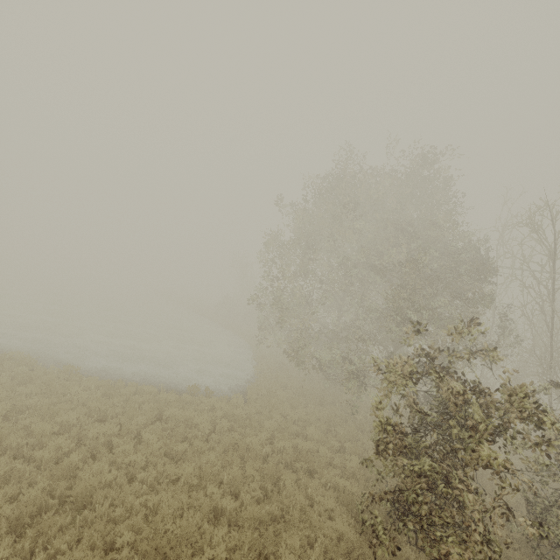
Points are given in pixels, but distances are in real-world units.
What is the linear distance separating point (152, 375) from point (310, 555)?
11.7 metres

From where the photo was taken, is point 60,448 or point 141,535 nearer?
point 141,535

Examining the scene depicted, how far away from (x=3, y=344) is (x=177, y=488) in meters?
13.9

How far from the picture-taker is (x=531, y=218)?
10711mm

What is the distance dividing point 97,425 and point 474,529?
10261mm

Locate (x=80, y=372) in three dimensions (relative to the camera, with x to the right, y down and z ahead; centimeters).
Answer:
(-948, 439, 1333)

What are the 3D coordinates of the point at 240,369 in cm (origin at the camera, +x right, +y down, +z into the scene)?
(-284, 640, 1998)

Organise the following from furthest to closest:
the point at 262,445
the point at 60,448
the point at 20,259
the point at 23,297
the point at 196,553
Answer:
the point at 20,259 > the point at 23,297 > the point at 262,445 > the point at 60,448 > the point at 196,553

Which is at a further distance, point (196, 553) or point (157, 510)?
point (157, 510)

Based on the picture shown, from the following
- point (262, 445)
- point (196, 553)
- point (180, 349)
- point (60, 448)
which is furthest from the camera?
point (180, 349)

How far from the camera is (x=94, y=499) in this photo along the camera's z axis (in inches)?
251

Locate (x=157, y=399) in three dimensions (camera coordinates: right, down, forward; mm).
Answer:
(-5300, 5149, 12070)

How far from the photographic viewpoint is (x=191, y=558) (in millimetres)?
5707

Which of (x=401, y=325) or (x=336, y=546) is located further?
(x=401, y=325)

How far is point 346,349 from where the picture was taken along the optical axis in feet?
59.6

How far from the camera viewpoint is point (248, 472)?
823cm

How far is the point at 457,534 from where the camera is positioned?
5453 millimetres

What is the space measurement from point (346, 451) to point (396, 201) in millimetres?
13664

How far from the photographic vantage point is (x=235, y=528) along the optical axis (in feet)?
21.3

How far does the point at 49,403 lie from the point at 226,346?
1781cm

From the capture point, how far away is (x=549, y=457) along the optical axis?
5141 mm

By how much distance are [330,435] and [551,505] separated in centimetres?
682

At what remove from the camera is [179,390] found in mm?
13914
